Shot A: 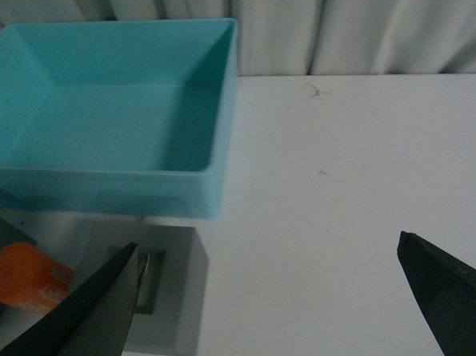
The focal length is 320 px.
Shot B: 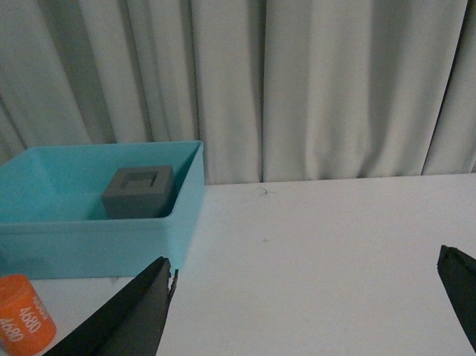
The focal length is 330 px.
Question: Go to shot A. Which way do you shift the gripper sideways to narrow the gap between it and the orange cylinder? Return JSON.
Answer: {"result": "left"}

